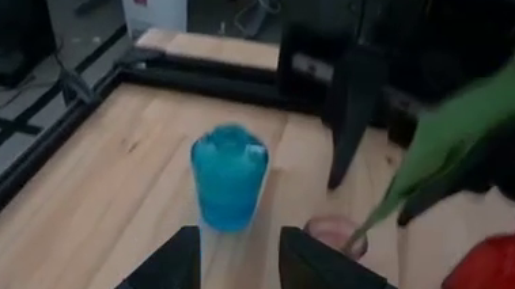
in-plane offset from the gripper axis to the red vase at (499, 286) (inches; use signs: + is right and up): [8, -5]
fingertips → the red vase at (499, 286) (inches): 12
